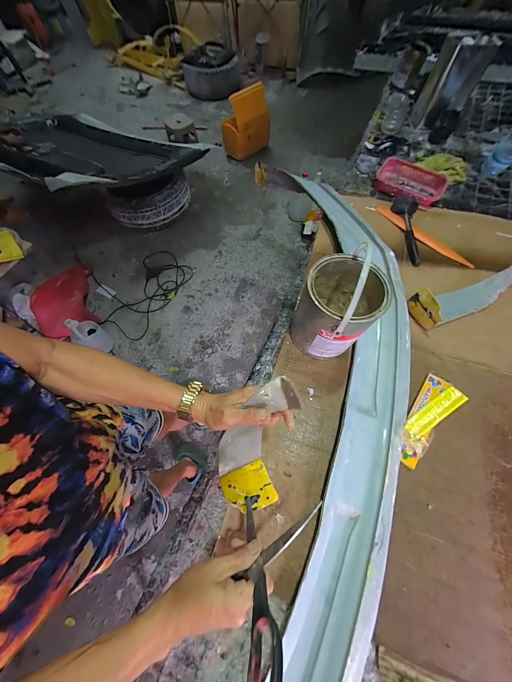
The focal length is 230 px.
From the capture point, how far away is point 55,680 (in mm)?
227

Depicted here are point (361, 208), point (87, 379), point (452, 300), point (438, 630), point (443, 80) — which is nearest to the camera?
point (87, 379)

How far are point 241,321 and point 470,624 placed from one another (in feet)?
4.34

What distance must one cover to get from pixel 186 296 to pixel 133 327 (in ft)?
1.27

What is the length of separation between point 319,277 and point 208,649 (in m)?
0.72

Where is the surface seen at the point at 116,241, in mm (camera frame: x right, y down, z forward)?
(-1074, -772, 1803)

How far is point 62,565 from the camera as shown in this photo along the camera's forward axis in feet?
0.88

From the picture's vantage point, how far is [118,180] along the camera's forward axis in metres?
1.32

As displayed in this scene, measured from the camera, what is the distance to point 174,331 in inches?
57.97

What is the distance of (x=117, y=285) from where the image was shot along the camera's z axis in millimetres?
1642

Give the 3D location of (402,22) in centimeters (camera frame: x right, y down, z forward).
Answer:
(77.7, -169.5, 124.1)

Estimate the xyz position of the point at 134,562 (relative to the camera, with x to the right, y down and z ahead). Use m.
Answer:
(-0.538, 0.982, 1.034)

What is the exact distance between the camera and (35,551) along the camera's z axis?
0.23 metres

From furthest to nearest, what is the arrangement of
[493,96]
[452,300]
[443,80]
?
[493,96] → [443,80] → [452,300]

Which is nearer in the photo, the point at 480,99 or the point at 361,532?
the point at 361,532

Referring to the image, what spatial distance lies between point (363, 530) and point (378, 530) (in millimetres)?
25

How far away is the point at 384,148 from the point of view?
0.96 meters

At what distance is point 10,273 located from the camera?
1.62m

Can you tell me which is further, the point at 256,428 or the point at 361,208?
the point at 361,208

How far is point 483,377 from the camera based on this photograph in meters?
0.57

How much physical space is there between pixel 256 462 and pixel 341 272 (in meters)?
0.46

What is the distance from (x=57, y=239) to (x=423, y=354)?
239.6cm

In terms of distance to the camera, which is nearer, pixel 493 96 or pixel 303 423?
pixel 303 423
